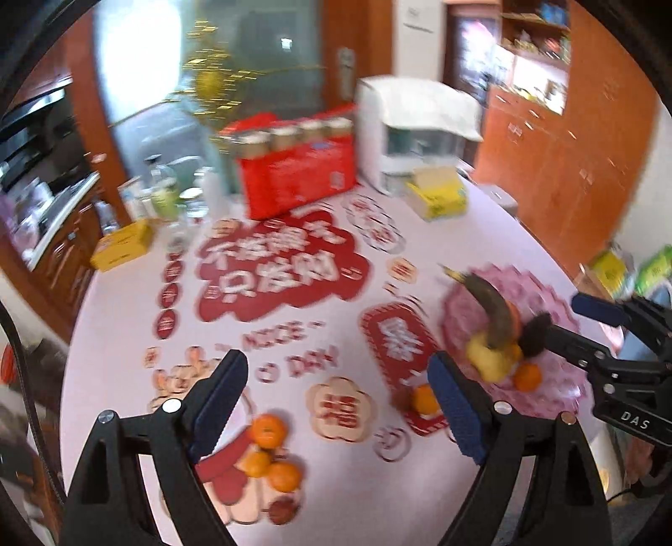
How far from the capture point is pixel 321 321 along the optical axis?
0.388m

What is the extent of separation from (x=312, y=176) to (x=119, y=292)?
0.519 m

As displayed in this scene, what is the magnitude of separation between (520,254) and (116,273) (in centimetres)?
97.3

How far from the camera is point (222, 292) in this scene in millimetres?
428

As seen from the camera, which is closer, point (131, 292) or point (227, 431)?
point (227, 431)

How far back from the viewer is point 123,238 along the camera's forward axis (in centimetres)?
48.7

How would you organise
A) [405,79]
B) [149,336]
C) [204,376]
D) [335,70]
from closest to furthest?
[204,376], [149,336], [405,79], [335,70]

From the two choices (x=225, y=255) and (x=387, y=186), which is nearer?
(x=225, y=255)

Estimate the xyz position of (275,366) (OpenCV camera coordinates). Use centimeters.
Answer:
(-8.2, 11.4, 34.1)

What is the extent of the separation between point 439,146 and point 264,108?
45.9 centimetres

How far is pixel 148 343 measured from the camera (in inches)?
14.09

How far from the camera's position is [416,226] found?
0.535 metres

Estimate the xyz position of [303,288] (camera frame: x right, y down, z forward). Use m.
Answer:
(-0.052, 0.006, 0.431)

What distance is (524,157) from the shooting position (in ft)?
4.516

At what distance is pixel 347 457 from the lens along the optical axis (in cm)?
26.0

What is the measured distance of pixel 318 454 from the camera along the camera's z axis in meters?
0.264

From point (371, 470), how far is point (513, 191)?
7.186ft

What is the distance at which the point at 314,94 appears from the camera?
551 millimetres

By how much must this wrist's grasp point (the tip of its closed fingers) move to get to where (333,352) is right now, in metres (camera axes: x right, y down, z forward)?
(-0.001, 0.060, 0.225)

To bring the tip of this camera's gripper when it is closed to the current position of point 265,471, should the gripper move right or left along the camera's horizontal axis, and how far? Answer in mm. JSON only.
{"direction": "left", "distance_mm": 77}

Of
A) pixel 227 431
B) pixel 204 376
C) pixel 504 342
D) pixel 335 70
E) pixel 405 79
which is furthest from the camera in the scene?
pixel 335 70

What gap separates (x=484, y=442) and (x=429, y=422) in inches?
10.58

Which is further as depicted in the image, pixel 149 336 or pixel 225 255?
pixel 225 255

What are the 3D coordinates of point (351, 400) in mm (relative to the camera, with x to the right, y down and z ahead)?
(22, 149, 308)

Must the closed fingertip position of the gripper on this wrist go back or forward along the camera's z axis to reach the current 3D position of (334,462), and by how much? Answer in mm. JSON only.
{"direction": "forward", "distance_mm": 126}

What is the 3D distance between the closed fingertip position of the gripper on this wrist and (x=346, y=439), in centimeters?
21.2

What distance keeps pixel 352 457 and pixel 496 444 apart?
263 millimetres
